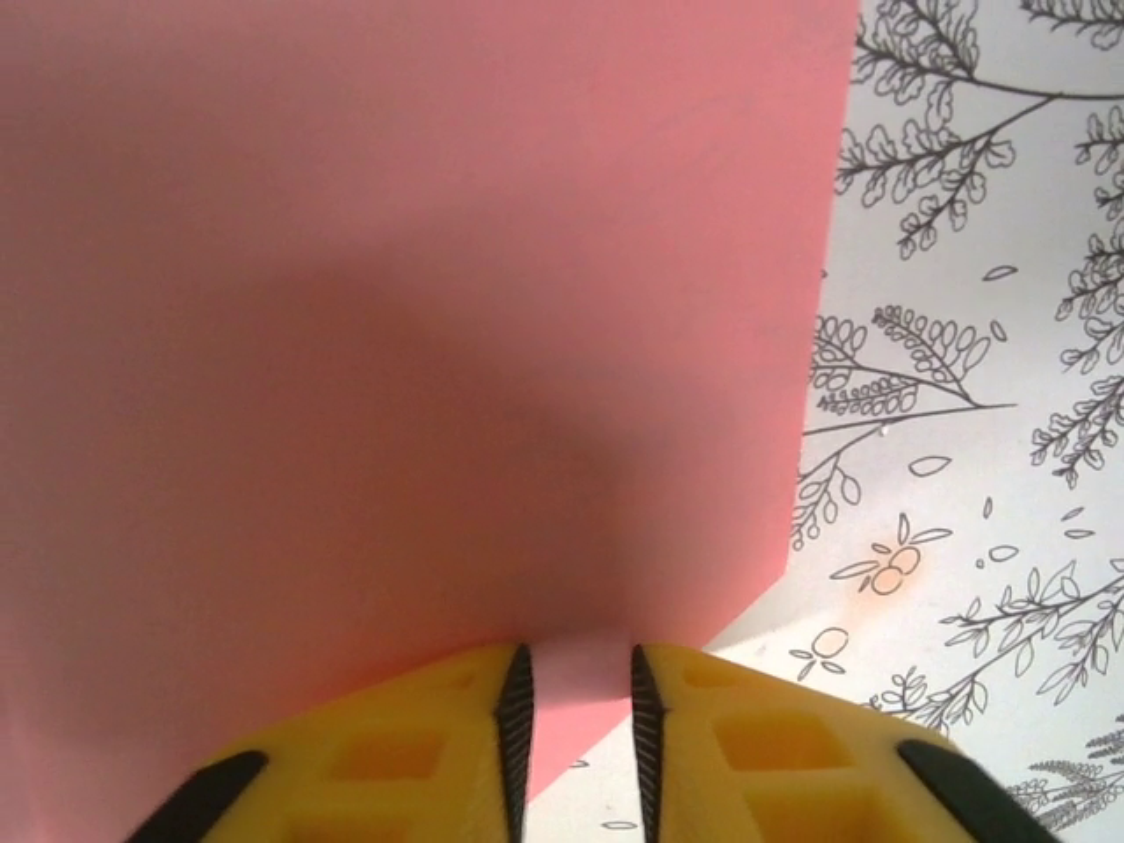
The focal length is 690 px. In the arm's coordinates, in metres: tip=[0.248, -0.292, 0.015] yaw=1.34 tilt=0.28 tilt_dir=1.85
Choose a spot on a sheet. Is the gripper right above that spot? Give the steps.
Sheet: at (404, 317)
Going straight down, the gripper lands at: (579, 668)
Error right in the picture: about -0.019 m
Error up in the picture: about 0.050 m
Picture right, in the arm's axes = (cos(yaw), sin(yaw)) = (cos(1.34), sin(1.34)) = (0.229, 0.973)
Picture up, in the arm's axes = (-sin(yaw), cos(yaw)) = (-0.973, 0.229)
Move = error right * picture right + error up * picture up = -0.019 * (0.229, 0.973) + 0.050 * (-0.973, 0.229) = (-0.053, -0.007) m
New position = tip + move = (0.248, -0.292) + (-0.053, -0.007) = (0.195, -0.299) m
Length of the move = sqrt((-0.053)^2 + (-0.007)^2) = 0.053 m
Lined up (within 0.02 m)? 0.053 >= 0.02, so no
